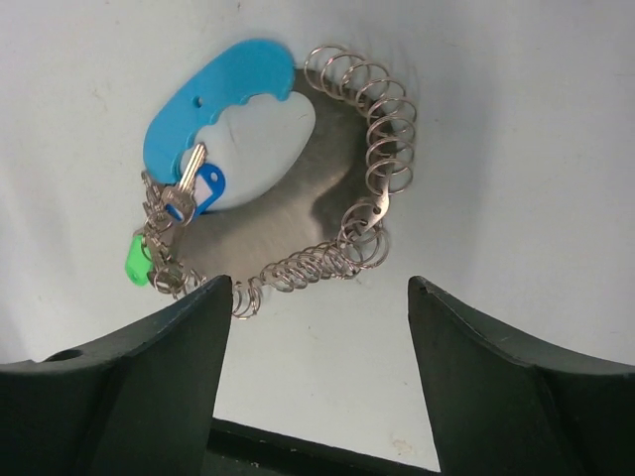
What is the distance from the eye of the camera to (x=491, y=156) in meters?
0.173

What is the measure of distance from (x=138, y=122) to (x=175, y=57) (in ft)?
0.166

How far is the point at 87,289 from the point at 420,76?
0.998 ft

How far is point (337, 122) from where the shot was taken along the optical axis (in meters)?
0.193

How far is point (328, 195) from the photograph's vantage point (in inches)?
8.24

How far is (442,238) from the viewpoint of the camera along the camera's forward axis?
0.194 m

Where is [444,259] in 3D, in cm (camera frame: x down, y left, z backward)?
(1.0, -6.3, -19.8)

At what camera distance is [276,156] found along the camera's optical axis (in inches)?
8.39

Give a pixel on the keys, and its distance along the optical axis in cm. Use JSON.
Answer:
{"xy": [182, 194], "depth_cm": 24.2}

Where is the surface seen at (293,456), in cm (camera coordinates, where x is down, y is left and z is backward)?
(17.1, 2.3, -30.4)

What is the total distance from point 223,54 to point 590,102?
6.71 inches

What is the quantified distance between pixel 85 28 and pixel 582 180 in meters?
0.281

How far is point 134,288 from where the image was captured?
0.298 meters

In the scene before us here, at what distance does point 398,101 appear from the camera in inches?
7.08

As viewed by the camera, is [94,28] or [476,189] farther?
[94,28]

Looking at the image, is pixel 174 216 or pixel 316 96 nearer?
pixel 316 96

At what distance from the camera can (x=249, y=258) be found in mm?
245
